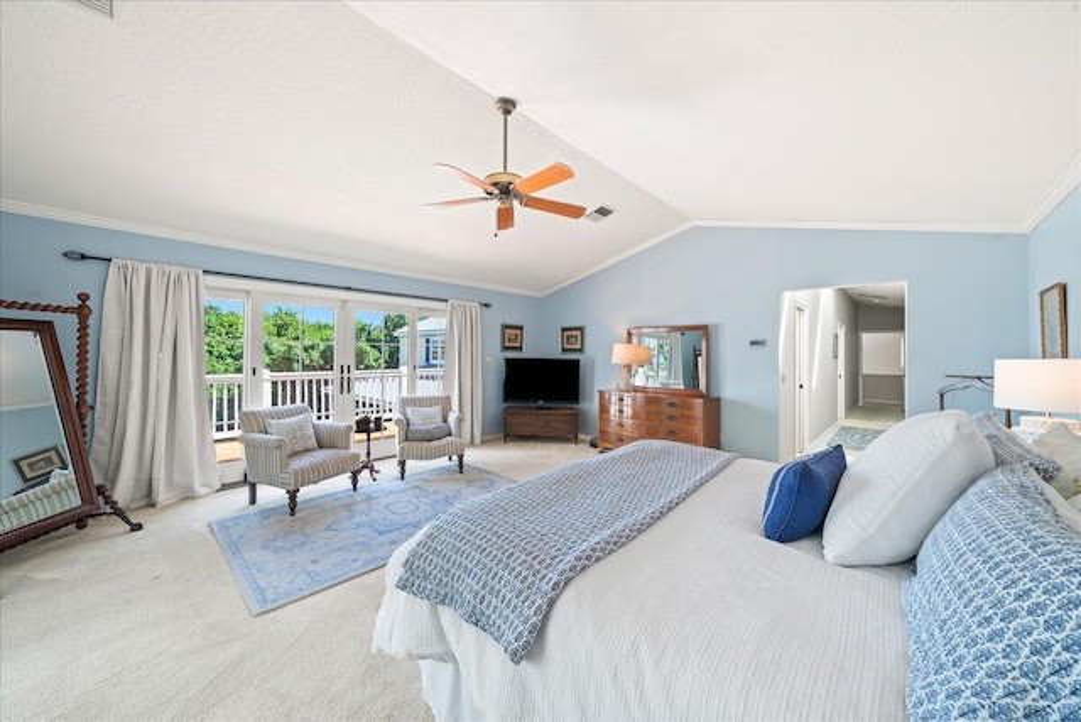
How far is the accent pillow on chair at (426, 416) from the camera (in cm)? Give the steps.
Endpoints: (406, 416), (442, 415)
Real size ~ 38.4 cm
Apparent size = sqrt((442 - 406)**2 + (416 - 415)**2) = 36 px
Focal length ~ 420 px
Distance from the camera = focal length * real size / apparent size = 420 * 38.4 / 36 = 448.0 cm
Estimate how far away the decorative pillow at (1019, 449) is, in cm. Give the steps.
Endpoints: (973, 416), (1054, 478)
Real size ~ 31.8 cm
Apparent size = sqrt((1054 - 973)**2 + (478 - 416)**2) = 102 px
Distance from the camera = focal length * real size / apparent size = 420 * 31.8 / 102 = 130.9 cm
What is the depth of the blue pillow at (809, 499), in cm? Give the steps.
Endpoints: (828, 446), (788, 543)
Real size ~ 33.2 cm
Apparent size = sqrt((828 - 788)**2 + (543 - 446)**2) = 105 px
Distance from the camera = focal length * real size / apparent size = 420 * 33.2 / 105 = 132.8 cm
